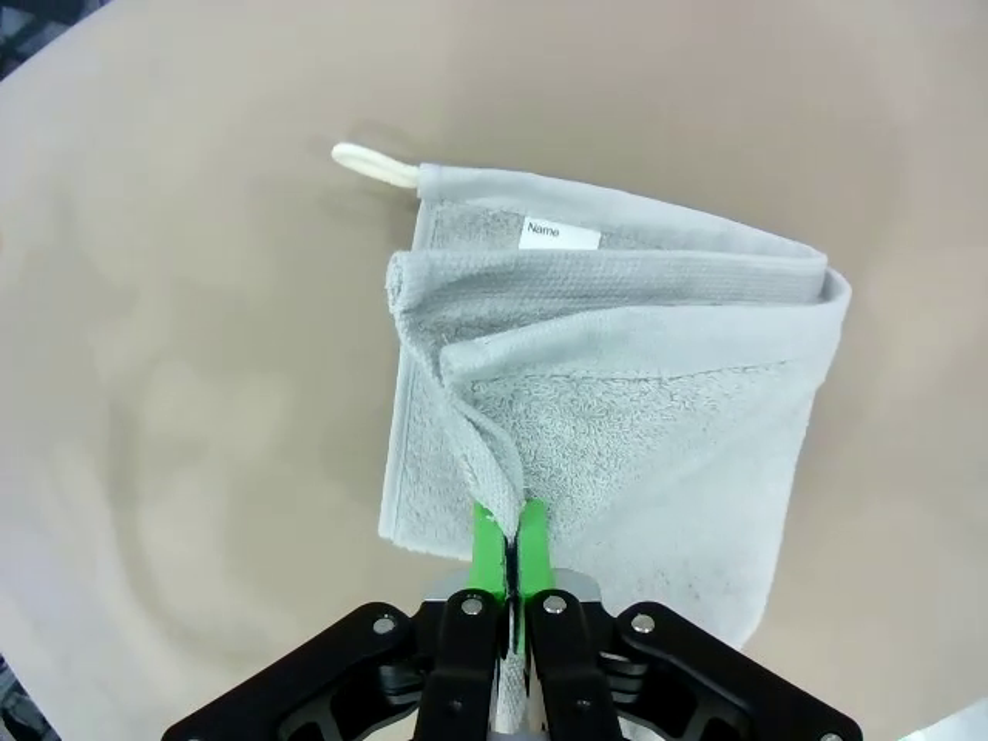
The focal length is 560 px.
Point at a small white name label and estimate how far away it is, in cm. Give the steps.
Pixel: (559, 232)
Edges: (522, 233), (599, 233)
Size in the image = 599 - 522 = 77 px
True size: about 3.0 cm
Distance = focal length * true size / size in the image = 560 * 3.0 / 77 = 21.8 cm
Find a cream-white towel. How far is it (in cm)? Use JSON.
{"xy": [649, 419], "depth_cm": 19.7}
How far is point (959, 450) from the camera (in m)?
0.230
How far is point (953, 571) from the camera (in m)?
0.252
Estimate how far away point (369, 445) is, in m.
0.249
